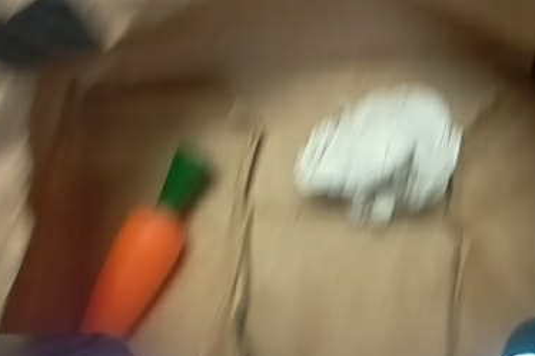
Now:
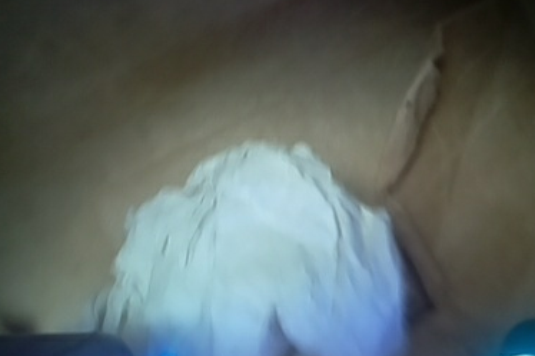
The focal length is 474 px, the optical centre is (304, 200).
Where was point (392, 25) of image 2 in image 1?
[481, 79]
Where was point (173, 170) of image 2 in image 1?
[359, 99]
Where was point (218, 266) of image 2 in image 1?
[397, 127]
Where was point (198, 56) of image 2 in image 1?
[393, 55]
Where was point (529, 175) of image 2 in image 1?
[514, 166]
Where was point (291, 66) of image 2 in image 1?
[430, 77]
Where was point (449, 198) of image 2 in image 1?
[476, 161]
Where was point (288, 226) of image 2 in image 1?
[426, 125]
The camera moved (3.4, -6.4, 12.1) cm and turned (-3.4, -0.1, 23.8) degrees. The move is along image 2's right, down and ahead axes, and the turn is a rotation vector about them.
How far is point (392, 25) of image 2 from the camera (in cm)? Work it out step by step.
Match in image 1: (481, 79)
Lens distortion: small
Corrected for the turn = (481, 79) rotated by (3.4, 0.1, -23.8) degrees = (415, -14)
Shift in y = -14 - 25 = -39 px
Pixels from centre = -14 - 200 = -214 px
Depth = (focal length · move down - pixels from centre · move ahead) / shift = (474 · (-6.4) - (-214) · 12.1) / (-39) = (-3033.6 - (-2589.4)) / (-39) = -444.2 / (-39) = 11.4 cm
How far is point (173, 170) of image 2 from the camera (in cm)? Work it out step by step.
Match in image 1: (359, 99)
Lens distortion: small
Corrected for the turn = (359, 99) rotated by (3.4, 0.1, -23.8) degrees = (309, 56)
Shift in x = 309 - 173 = 136 px
Pixels from centre = 309 - 304 = 5 px
Depth = (focal length · move right - pixels from centre · move ahead) / shift = (474 · 3.4 - 5 · 12.1) / 136 = (1611.6 - 60.5) / 136 = 1551.1 / 136 = 11.4 cm
